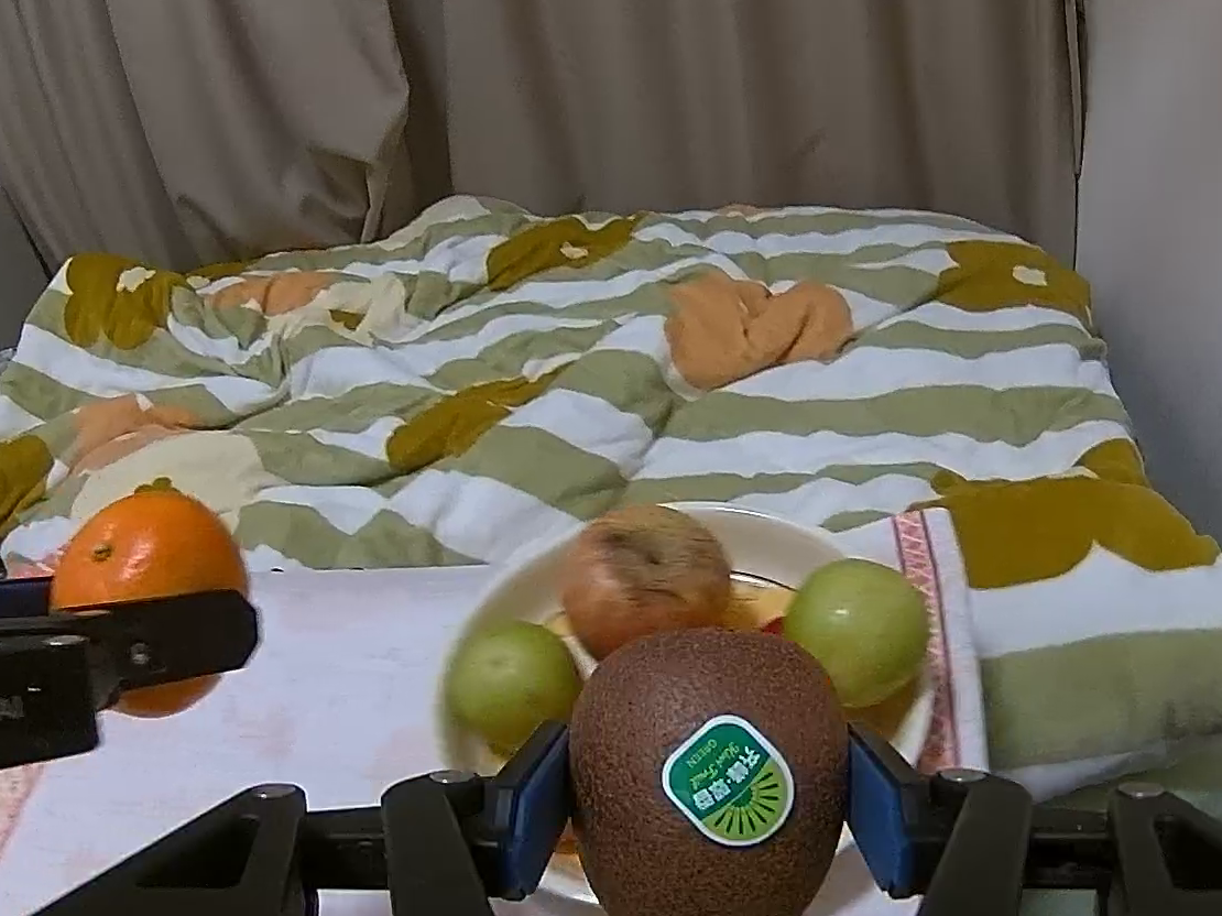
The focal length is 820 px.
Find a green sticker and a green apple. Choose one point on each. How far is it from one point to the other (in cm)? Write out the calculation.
Green sticker: at (722, 777), depth ~ 11.7 cm
Green apple: at (857, 613), depth ~ 28.5 cm
Gap in the image plane ~ 5.3 cm
Depth gap = 28.5 - 11.7 = 16.8 cm
Straight-line distance = sqrt(gap in the image plane**2 + depth gap**2) = sqrt(5.3**2 + 16.8**2) = 17.6 cm
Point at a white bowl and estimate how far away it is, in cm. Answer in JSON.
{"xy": [765, 548], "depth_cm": 38.0}
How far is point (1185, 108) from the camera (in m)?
0.74
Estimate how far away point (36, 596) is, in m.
0.16
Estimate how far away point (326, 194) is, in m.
1.31
